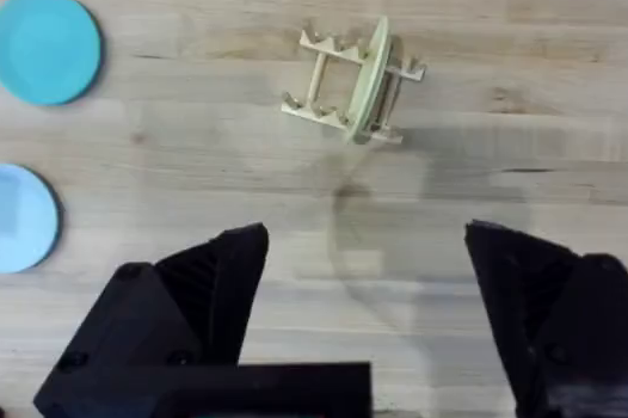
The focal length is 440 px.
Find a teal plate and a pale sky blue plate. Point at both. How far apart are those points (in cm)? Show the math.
Teal plate: pixel (44, 45), depth ≈ 44.5 cm
Pale sky blue plate: pixel (11, 216), depth ≈ 45.6 cm
Difference in the image plane ≈ 18.0 cm
Depth difference = 45.6 − 44.5 = 1.1 cm
Total distance = √(difference in the image plane² + depth difference²) = √(18.0² + 1.1²) = 18.0 cm
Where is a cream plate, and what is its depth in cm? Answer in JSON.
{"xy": [370, 74], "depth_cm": 33.6}
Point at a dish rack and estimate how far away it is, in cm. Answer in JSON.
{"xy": [322, 88], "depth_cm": 44.9}
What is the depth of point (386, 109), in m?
0.447
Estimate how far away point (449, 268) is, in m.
0.462
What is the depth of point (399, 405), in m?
0.472
